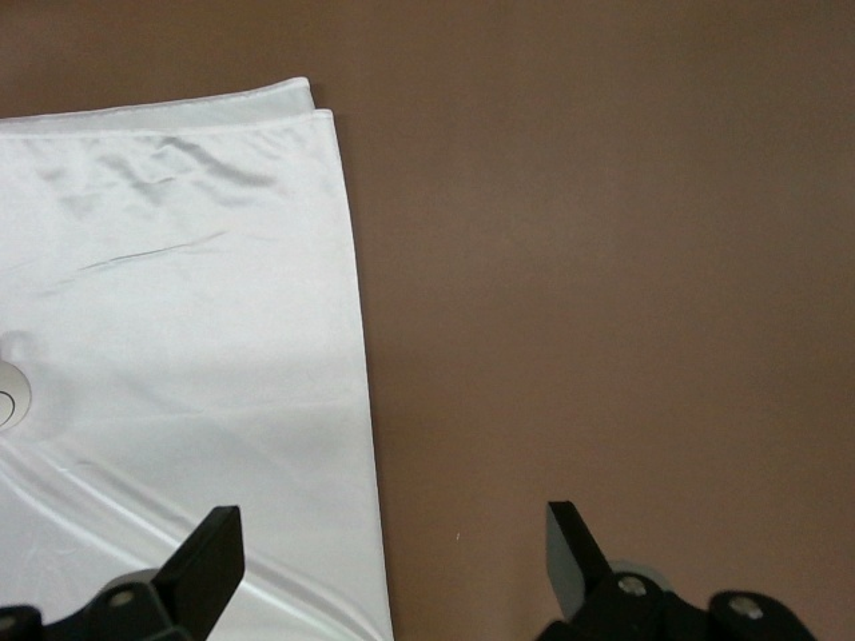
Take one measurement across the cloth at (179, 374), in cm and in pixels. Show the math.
True span ≈ 40.4 cm
Endpoints: (32, 389), (363, 357)
Span in pixels = √((363 - 32)² + (389 - 357)²) = 333 px
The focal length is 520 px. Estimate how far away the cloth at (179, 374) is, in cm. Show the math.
Distance = focal length × true span / span in pixels = 520 × 40.4 / 333 = 63.1 cm
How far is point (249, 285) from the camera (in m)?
0.614
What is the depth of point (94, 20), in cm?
58.7
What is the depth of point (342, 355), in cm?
62.2
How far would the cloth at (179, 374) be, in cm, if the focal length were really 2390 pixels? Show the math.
Distance = focal length × true span / span in pixels = 2390 × 40.4 / 333 = 290.0 cm
